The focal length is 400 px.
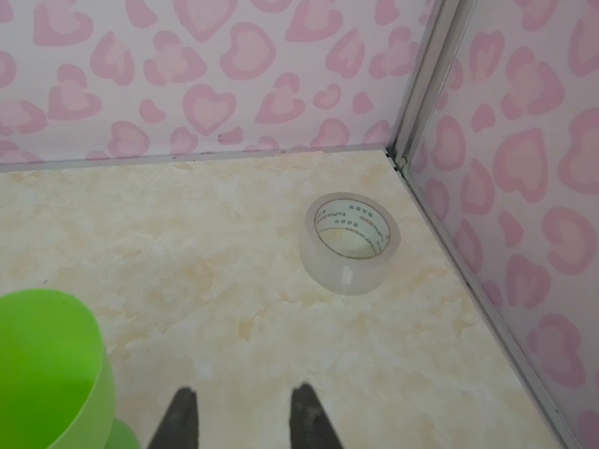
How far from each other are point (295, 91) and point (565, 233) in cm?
33.2

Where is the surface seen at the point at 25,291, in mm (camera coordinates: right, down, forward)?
(-148, 34, 200)

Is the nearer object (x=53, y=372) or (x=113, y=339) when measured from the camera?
(x=53, y=372)

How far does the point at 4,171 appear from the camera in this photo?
0.47 m

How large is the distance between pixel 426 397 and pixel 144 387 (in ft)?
0.80

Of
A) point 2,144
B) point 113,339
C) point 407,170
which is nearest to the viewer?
point 113,339

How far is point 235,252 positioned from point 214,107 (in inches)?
7.93

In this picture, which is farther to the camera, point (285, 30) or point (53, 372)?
point (285, 30)

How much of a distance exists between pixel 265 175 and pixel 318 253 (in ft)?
0.54

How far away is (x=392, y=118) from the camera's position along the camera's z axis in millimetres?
615

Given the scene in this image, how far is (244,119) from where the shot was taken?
0.55 meters

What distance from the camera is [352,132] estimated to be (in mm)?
615

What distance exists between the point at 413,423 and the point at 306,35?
1.326ft

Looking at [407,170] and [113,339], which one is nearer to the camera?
[113,339]

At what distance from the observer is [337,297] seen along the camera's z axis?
1.410 ft

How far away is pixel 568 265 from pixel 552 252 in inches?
0.75

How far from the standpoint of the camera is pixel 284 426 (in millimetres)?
343

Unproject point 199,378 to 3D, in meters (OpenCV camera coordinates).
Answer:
(-0.090, 0.124, 0.353)

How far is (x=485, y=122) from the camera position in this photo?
50.1 cm

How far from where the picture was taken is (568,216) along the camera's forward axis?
420mm

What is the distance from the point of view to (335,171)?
1.831 feet

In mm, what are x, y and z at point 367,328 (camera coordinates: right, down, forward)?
(62, 92, 413)

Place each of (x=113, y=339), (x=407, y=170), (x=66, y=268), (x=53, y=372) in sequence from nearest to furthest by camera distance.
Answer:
(x=53, y=372), (x=113, y=339), (x=66, y=268), (x=407, y=170)
